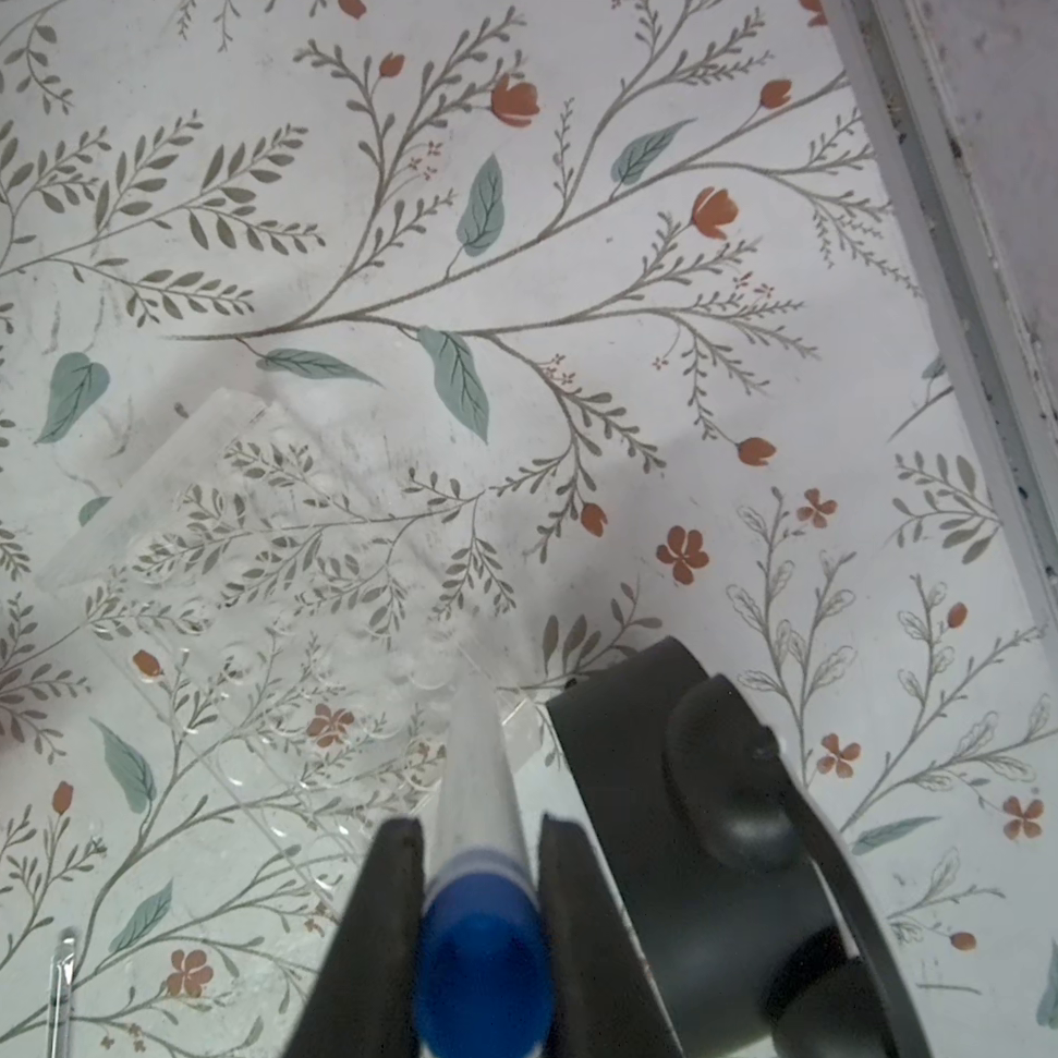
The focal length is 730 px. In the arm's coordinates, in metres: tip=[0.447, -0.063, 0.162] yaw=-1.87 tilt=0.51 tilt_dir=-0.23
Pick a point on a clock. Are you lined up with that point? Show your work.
Clock: at (722, 830)
Where the gripper would land: (475, 864)
Gap right in the picture: about 0.048 m
Gap up in the picture: about -0.021 m (measured in the arm's xy plane; from this camera angle, the point appears above the landing spot)
Picture right, in the arm's axes = (cos(yaw), sin(yaw)) = (cos(-1.87), sin(-1.87)) = (-0.295, -0.956)
Picture up, in the arm's axes = (-sin(yaw), cos(yaw)) = (0.956, -0.295)
Move = gap right * picture right + gap up * picture up = 0.048 * (-0.295, -0.956) + (-0.021) * (0.956, -0.295) = (-0.034, -0.040) m
Goal = tip + move = (0.447, -0.063) + (-0.034, -0.040) = (0.413, -0.103) m
Distance to move = sqrt((-0.034)^2 + (-0.040)^2) = 0.052 m
Lined up (within 0.02 m)? 0.052 >= 0.02, so no
